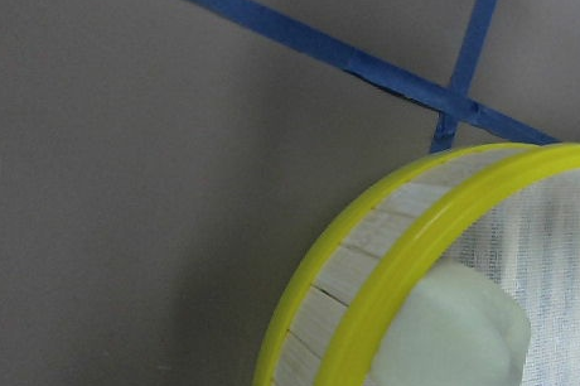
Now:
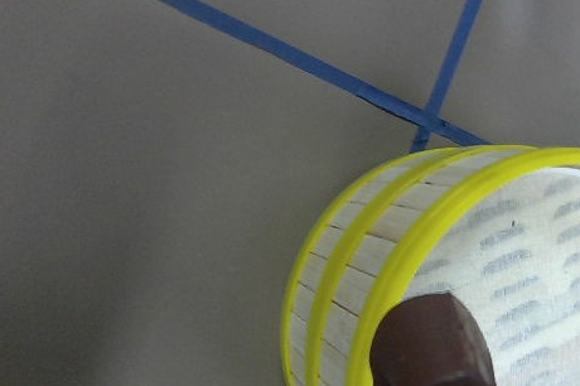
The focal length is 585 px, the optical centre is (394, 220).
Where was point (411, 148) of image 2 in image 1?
[431, 146]
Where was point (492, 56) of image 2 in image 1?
[539, 2]
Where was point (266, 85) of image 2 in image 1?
[198, 58]
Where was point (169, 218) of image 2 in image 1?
[43, 296]
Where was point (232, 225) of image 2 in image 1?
[156, 293]
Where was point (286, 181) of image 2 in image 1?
[242, 213]
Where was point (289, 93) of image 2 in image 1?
[237, 72]
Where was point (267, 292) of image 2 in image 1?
out of view
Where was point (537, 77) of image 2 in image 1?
out of view
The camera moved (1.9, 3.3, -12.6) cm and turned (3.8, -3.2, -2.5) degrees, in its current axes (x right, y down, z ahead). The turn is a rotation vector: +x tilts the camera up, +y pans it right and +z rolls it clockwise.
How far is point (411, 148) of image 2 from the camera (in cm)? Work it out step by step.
Same point in image 1: (431, 146)
Lens distortion: small
Without the rotation = (431, 146) rotated by (-3.8, 3.2, 2.5) degrees = (466, 187)
Shift in x = 466 - 411 = 55 px
Pixels from centre = 466 - 394 = 72 px
Depth = (focal length * move right - pixels from centre * move ahead) / shift = (585 * 1.9 - 72 * (-12.6)) / 55 = (1111.5 - (-907.2)) / 55 = 2018.7 / 55 = 36.7 cm
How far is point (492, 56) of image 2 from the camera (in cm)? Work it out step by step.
Same point in image 1: (539, 2)
Lens distortion: small
Without the rotation = (539, 2) rotated by (-3.8, 3.2, 2.5) degrees = (579, 49)
Shift in x = 579 - 492 = 87 px
Pixels from centre = 579 - 394 = 185 px
Depth = (focal length * move right - pixels from centre * move ahead) / shift = (585 * 1.9 - 185 * (-12.6)) / 87 = (1111.5 - (-2331)) / 87 = 3442.5 / 87 = 39.6 cm
